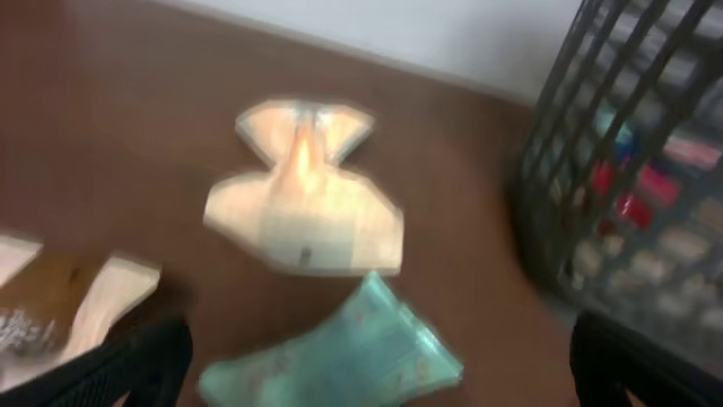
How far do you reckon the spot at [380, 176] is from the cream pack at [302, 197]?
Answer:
It's about 12cm.
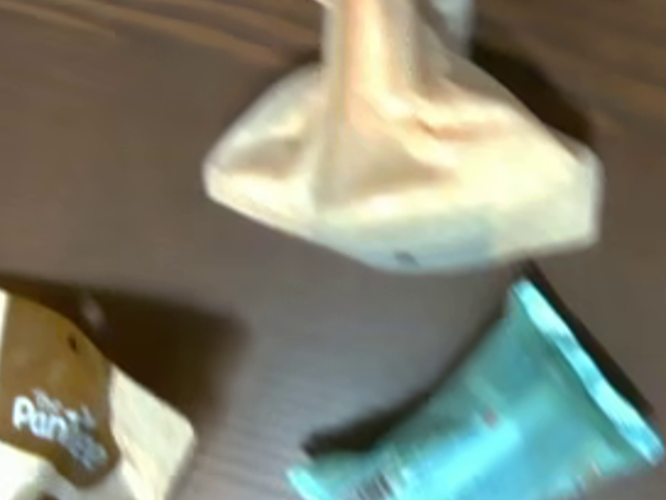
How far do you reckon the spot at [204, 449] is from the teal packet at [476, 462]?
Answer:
It's about 12cm.
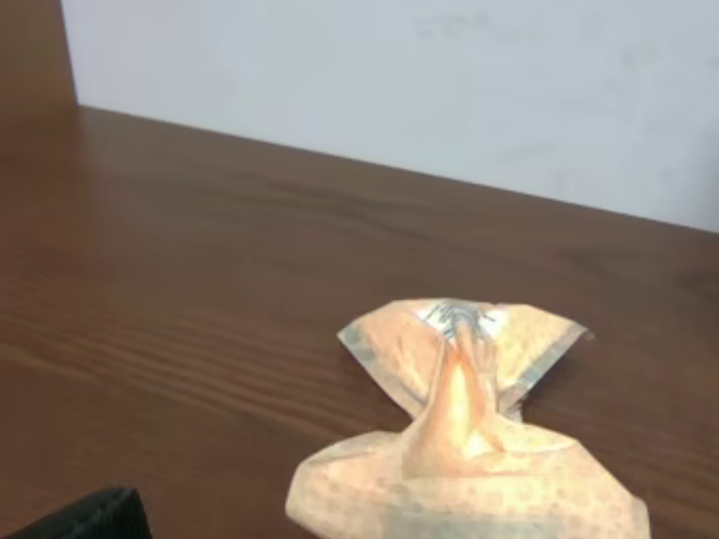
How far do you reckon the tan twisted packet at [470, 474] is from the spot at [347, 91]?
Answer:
It's about 44cm.
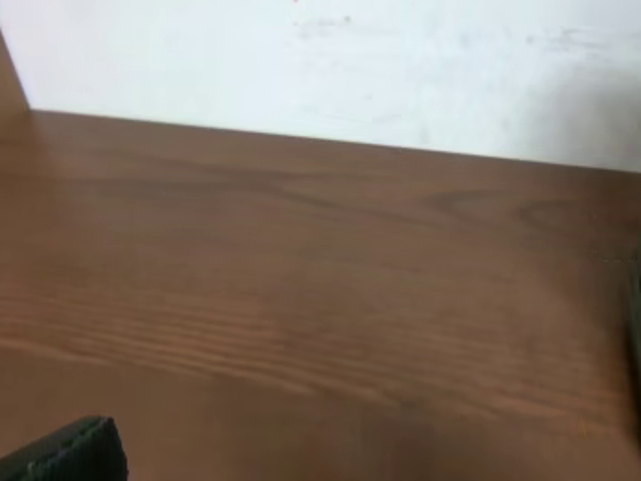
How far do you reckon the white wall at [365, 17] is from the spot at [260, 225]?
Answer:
It's about 24cm.
